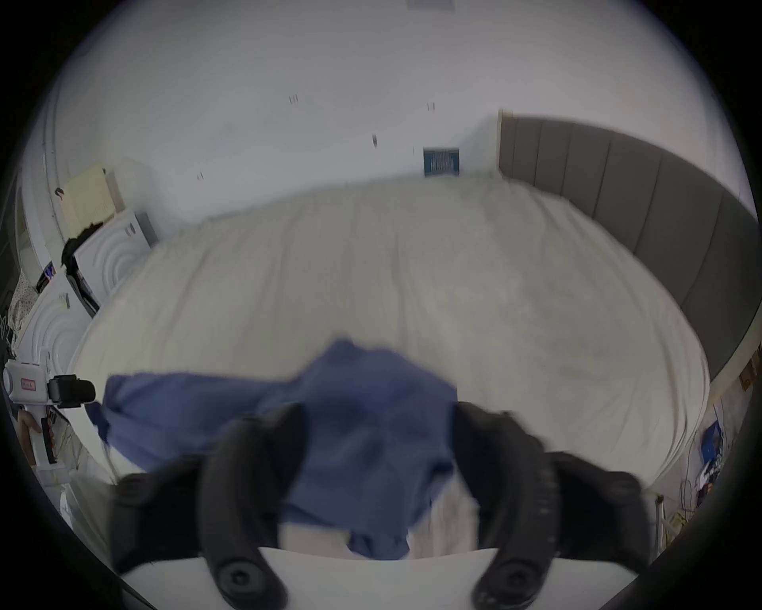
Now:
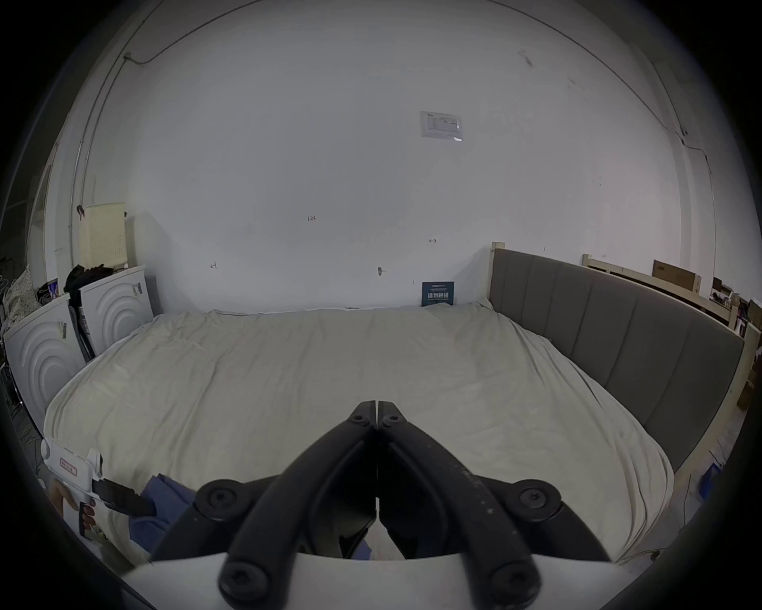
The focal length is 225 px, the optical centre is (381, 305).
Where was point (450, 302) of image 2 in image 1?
[456, 171]
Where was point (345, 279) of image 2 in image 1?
[337, 154]
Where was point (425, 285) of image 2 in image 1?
[427, 152]
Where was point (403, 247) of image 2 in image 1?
[397, 114]
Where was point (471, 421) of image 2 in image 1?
[482, 260]
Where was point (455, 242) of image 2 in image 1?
[456, 109]
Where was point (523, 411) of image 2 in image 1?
[544, 257]
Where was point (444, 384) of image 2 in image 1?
[448, 227]
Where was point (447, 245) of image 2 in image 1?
[448, 111]
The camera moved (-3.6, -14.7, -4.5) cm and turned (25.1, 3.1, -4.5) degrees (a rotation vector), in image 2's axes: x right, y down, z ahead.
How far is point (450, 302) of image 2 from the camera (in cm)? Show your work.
In image 1: (456, 171)
Lens distortion: too large to triangulate
Depth by eye: about 120.9 cm
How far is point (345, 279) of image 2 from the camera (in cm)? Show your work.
In image 1: (337, 154)
Lens distortion: too large to triangulate
Depth by eye: about 114.7 cm
